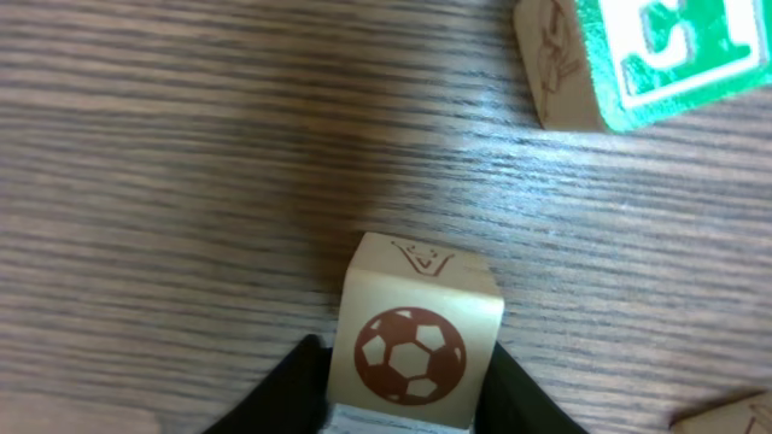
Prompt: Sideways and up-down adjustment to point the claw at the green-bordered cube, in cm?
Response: 3.9 centimeters right and 6.8 centimeters up in the gripper's frame.

